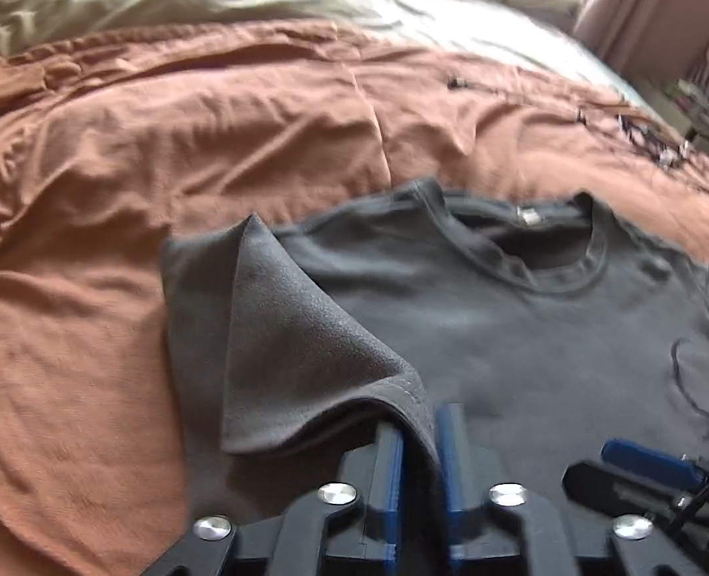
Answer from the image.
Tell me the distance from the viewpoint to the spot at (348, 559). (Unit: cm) Approximately 6.2 centimeters.
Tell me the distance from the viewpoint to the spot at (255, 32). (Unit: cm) Approximately 45.6 centimeters.
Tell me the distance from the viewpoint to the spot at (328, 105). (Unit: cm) Approximately 35.4 centimeters.
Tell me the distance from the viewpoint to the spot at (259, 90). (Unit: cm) Approximately 35.7 centimeters.
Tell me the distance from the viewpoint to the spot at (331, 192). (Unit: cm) Approximately 31.5 centimeters.
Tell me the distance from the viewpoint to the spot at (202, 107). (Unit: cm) Approximately 32.7 centimeters.
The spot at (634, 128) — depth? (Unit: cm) Looks like 54.6 centimeters.
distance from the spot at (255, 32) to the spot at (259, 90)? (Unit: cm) Around 18.4 centimeters, point to point.
